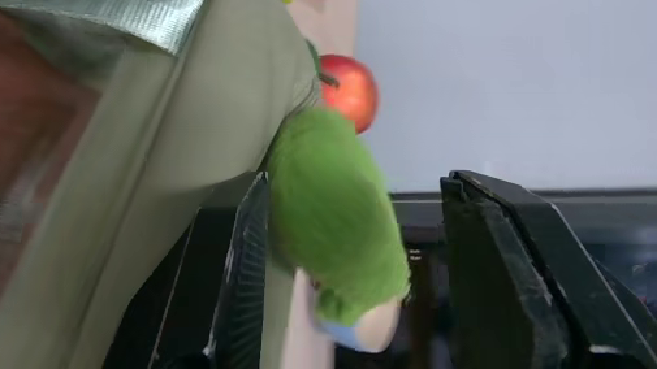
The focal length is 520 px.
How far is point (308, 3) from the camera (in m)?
0.582
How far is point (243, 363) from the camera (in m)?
0.071
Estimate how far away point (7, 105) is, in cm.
15.5
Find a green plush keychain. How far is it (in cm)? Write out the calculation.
Position in the image: (332, 212)
Endpoints: (285, 124), (381, 304)
Apparent span = √((381 − 285)² + (304 − 124)²) = 204 px
True span ≈ 4.9 cm
Distance = focal length × true span / apparent span = 520 × 4.9 / 204 = 12.5 cm
